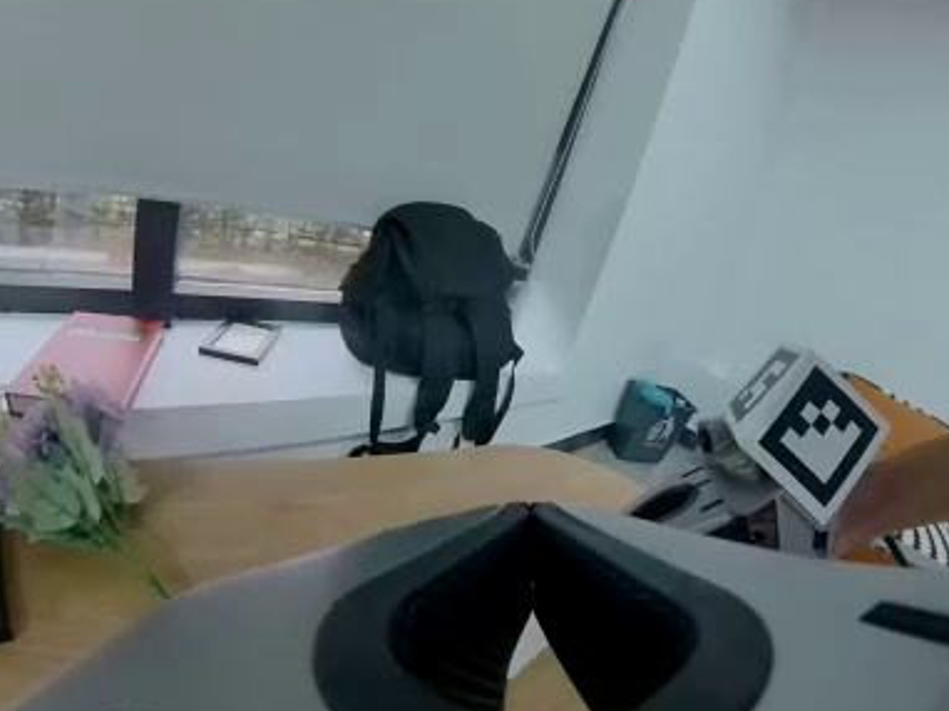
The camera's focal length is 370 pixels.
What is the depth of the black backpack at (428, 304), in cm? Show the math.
Real size ≈ 44.1 cm
Edge pixels: (421, 203), (438, 424)
Size in the image = √((438 − 421)² + (424 − 203)²) = 222 px
Distance = focal length × real size / size in the image = 370 × 44.1 / 222 = 73.5 cm
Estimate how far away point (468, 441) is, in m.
0.86
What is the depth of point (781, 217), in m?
1.45
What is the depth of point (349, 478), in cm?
34.7
